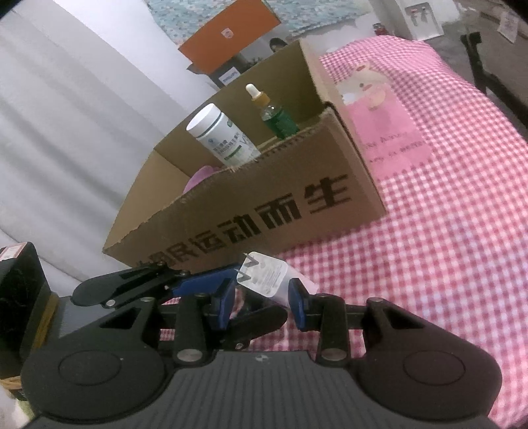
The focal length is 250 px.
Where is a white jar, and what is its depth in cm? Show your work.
Pixel: (211, 127)
Endpoints: (211, 152), (236, 125)
Span in the image = sqrt((236 - 211)**2 + (152 - 125)**2) = 37 px
True span ~ 4.8 cm
Depth = focal length * true span / span in the image = 250 * 4.8 / 37 = 32.4 cm
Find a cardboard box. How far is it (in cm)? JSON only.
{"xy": [310, 186], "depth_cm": 15.8}
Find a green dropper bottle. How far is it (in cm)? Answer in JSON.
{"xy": [274, 115], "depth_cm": 29.3}
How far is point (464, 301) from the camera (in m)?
0.115
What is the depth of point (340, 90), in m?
0.324
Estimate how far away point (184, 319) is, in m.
0.076
